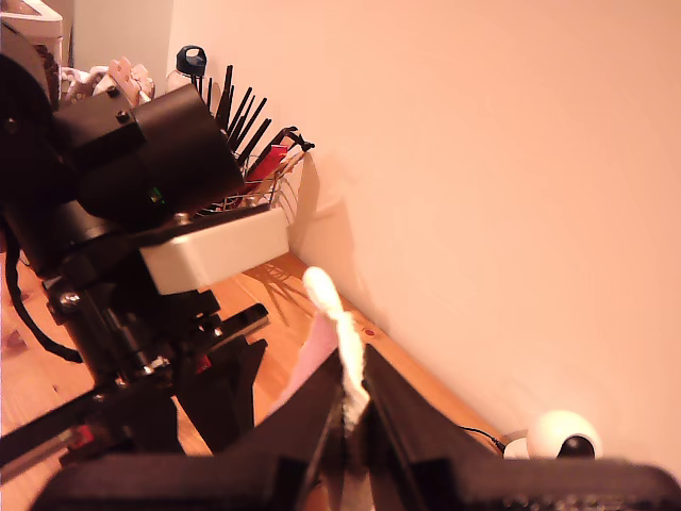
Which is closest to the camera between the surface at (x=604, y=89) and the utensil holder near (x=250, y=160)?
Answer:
The surface at (x=604, y=89).
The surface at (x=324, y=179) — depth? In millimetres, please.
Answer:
About 787 millimetres.
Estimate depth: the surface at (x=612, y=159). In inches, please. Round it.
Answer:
About 20 inches.
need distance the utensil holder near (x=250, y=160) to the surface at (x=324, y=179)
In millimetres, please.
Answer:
About 122 millimetres.
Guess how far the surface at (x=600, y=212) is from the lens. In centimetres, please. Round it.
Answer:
About 52 centimetres.
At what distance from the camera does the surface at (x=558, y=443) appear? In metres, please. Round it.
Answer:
About 0.55 metres.
